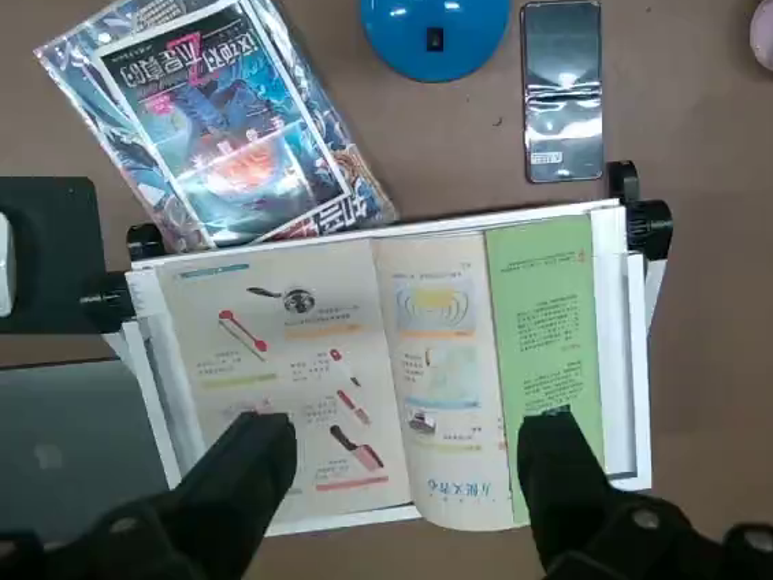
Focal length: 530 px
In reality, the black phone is 77 millimetres wide.
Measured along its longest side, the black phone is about 168 millimetres.
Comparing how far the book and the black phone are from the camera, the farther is the black phone.
